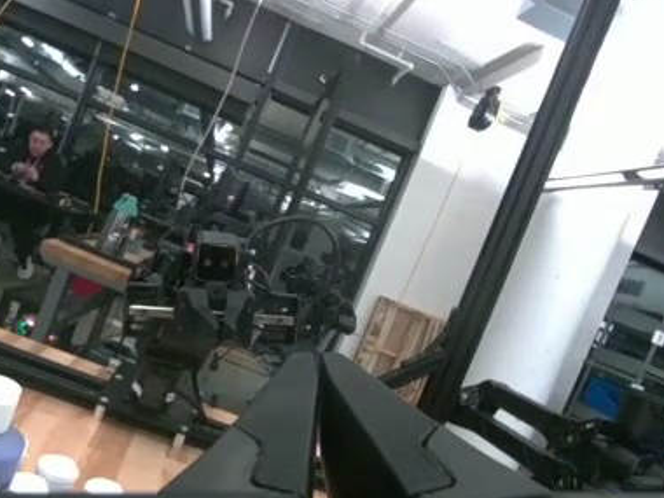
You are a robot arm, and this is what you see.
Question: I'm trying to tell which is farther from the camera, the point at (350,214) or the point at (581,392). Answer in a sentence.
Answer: The point at (350,214) is farther.

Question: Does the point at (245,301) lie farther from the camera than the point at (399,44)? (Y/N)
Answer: N

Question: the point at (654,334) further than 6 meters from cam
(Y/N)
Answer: N

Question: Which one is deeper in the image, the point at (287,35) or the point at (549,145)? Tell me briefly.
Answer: Farther: the point at (287,35)

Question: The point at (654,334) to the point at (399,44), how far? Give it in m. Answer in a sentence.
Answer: It's about 2.71 meters.

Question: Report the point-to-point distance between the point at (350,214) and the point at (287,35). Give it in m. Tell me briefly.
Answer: Roughly 1.43 meters in a straight line.

